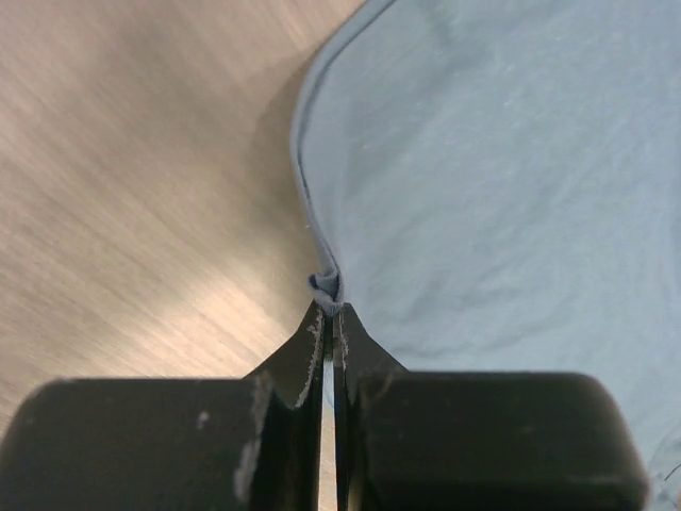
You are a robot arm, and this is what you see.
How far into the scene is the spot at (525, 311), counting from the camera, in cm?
Roughly 31.2 cm
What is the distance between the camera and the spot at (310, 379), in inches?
Roughly 3.2 in
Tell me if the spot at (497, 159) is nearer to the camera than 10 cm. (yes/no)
No
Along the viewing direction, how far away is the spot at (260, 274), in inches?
Roughly 9.1 in
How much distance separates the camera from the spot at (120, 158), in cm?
Roughly 18.9 cm
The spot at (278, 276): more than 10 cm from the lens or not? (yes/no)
Yes
